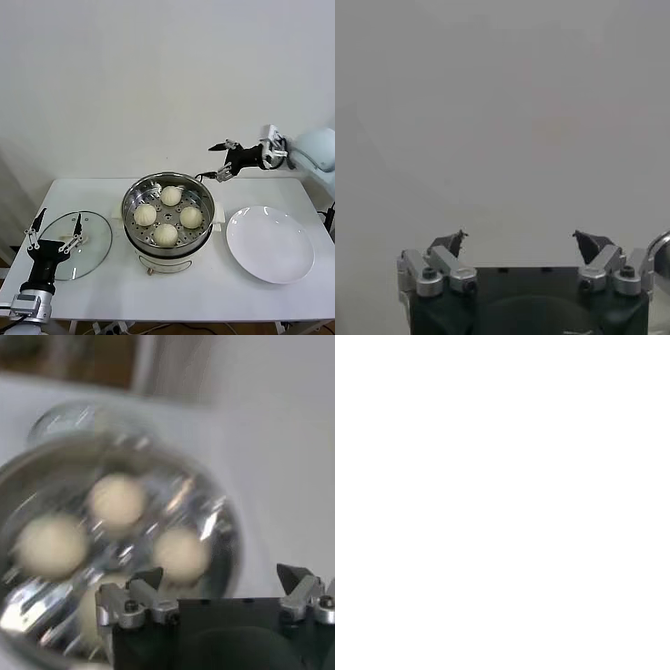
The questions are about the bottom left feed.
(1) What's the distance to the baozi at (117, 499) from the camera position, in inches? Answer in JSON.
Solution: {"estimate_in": 15.7}
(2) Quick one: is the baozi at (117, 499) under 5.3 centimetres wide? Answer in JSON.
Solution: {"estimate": false}
